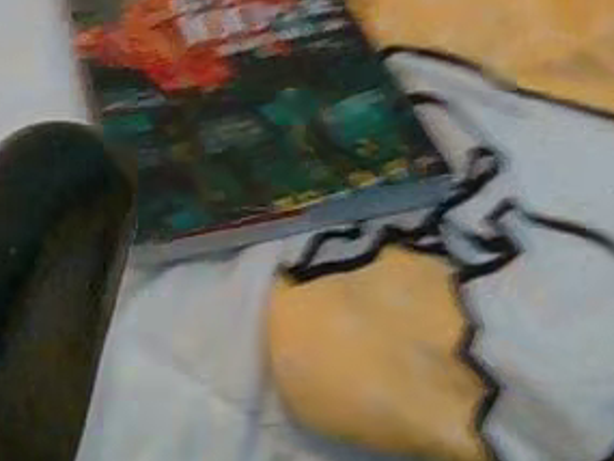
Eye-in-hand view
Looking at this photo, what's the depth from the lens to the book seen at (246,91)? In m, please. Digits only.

0.388

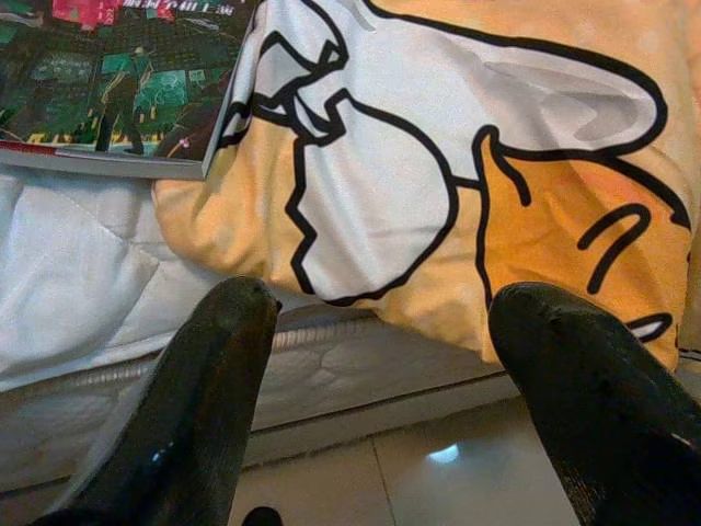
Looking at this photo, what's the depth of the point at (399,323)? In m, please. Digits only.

0.258

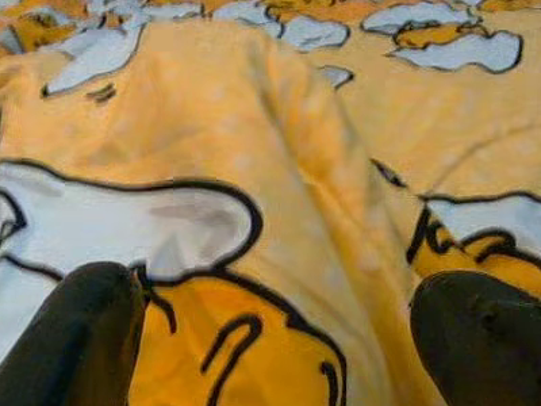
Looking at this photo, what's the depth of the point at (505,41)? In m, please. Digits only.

0.548

